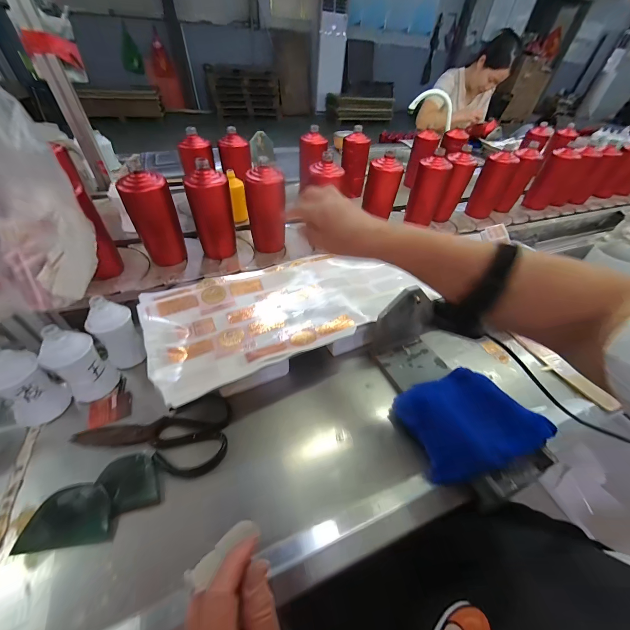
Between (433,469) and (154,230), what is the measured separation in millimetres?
627

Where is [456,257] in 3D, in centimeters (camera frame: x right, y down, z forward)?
(13.7, -5.6, 26.1)

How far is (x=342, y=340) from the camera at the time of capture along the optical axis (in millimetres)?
450

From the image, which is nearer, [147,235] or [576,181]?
[147,235]

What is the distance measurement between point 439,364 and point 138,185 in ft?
2.03

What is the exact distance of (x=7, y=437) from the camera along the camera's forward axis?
13.82 inches

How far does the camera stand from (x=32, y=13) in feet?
1.92

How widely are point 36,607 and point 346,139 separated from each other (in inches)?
40.48

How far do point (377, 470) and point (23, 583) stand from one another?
48.3 centimetres

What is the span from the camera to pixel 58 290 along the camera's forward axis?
1.033 feet

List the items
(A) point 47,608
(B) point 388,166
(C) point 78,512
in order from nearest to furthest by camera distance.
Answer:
(A) point 47,608
(C) point 78,512
(B) point 388,166

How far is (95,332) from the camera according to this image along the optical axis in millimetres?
394

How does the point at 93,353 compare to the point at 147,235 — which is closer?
the point at 93,353

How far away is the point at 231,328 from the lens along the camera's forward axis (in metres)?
0.44

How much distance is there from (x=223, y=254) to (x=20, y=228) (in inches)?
14.14

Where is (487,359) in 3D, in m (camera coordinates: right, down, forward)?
(0.298, 0.077, 0.465)

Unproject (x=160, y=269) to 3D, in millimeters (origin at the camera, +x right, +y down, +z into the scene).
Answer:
(-335, -98, 584)

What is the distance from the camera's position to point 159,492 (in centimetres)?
31.4

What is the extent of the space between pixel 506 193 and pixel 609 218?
0.44 m

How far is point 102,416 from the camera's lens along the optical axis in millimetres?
375

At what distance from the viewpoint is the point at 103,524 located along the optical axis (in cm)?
28.4

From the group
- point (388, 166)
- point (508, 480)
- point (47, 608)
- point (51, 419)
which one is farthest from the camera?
point (388, 166)

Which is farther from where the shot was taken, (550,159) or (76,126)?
(550,159)
